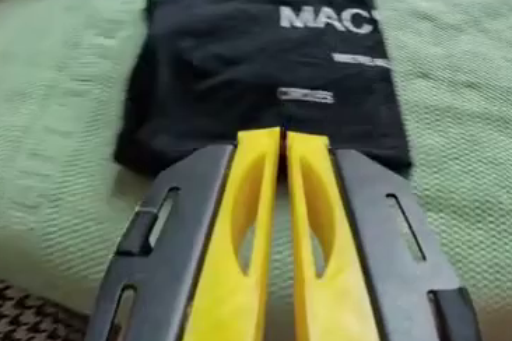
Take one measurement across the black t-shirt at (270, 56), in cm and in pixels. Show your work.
True size ≈ 30.8 cm
Endpoints: (139, 58), (387, 55)
Size in the image = √((387 - 139)² + (58 - 55)²) = 248 px
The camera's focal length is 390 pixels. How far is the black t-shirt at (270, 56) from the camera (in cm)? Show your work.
Distance from the camera = focal length × true size / size in the image = 390 × 30.8 / 248 = 48.4 cm
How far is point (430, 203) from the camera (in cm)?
40.3
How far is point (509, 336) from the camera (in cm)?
36.0
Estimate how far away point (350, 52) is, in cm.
48.0
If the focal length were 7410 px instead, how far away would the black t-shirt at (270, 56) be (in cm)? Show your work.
Distance from the camera = focal length × true size / size in the image = 7410 × 30.8 / 248 = 920.3 cm
